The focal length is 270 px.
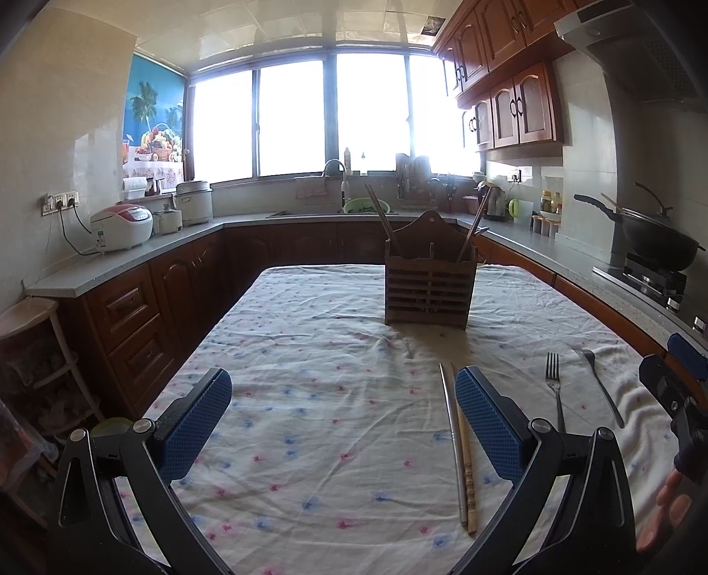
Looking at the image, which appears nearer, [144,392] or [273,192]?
[144,392]

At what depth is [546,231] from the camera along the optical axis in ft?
3.444

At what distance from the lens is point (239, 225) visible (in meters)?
1.561

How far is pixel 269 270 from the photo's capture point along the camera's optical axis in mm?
755

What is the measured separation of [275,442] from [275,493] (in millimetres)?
60

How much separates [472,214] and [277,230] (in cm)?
136.0

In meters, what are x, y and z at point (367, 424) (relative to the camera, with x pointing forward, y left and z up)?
(0.253, -0.027, -0.136)

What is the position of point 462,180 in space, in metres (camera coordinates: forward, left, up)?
(1.883, -0.963, 0.866)

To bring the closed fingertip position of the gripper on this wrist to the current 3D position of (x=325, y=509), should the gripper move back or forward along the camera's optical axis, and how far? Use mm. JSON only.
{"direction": "forward", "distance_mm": 32}

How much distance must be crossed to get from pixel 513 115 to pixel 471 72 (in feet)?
1.511

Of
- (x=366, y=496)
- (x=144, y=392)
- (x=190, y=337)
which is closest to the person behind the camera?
(x=366, y=496)

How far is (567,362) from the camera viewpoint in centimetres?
29.7

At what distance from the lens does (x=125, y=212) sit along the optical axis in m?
0.918

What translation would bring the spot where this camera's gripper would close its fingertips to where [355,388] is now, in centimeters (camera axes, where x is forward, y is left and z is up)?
(17.5, -1.8, -8.0)

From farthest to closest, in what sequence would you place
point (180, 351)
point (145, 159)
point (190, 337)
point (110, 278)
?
point (145, 159) > point (190, 337) > point (180, 351) > point (110, 278)

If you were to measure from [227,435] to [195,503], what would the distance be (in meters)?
0.087

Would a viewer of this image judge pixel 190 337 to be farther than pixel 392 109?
No

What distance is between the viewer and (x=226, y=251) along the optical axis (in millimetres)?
1623

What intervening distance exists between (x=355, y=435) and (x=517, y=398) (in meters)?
0.198

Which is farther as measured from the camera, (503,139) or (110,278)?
(503,139)

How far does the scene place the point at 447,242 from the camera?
0.439 metres

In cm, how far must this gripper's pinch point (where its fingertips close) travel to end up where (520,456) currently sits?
9.3

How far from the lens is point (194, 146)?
2.043 metres

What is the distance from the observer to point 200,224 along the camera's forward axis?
62.47 inches

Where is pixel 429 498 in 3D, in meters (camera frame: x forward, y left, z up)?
(0.166, -0.072, -0.170)

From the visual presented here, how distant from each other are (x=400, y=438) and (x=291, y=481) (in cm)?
11.0

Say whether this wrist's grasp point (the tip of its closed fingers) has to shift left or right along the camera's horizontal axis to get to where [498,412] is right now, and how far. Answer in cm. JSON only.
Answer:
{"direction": "right", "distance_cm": 5.0}
